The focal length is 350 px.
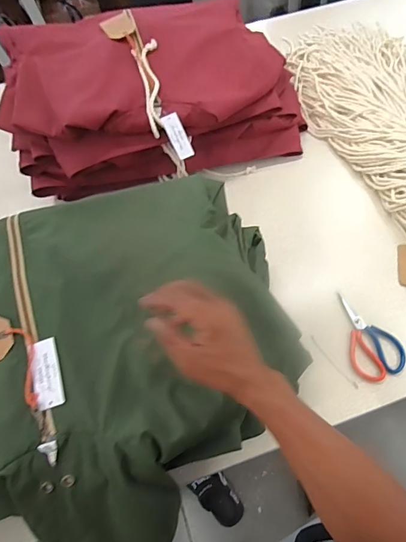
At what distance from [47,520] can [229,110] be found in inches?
30.21

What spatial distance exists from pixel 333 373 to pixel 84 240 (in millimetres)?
464

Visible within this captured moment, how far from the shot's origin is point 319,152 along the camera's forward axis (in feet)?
2.902

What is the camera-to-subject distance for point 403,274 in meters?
0.675

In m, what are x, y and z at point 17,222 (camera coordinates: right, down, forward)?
(-0.242, -0.056, 0.554)

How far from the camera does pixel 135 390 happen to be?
16.80 inches

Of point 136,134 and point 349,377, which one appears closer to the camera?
point 349,377

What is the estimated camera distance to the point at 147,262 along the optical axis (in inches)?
19.75

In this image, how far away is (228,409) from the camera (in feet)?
1.309

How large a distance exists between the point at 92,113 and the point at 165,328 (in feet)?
1.809

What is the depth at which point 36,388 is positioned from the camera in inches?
17.41

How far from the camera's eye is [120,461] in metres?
0.400

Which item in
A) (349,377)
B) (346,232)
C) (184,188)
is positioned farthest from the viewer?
(346,232)

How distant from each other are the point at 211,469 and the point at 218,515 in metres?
0.757

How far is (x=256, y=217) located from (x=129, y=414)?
1.716ft

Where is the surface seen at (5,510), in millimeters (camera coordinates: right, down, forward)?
(-239, 299, 448)

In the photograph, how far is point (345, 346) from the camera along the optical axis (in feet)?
2.054

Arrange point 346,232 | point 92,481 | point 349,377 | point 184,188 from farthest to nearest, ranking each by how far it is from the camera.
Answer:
1. point 346,232
2. point 349,377
3. point 184,188
4. point 92,481

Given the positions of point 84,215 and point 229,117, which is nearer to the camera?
point 84,215

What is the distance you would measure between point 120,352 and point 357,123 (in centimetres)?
78.1

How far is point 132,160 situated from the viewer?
2.842ft

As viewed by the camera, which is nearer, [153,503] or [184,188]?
[153,503]

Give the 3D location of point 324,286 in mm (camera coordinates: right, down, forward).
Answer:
(256, 36, 709)
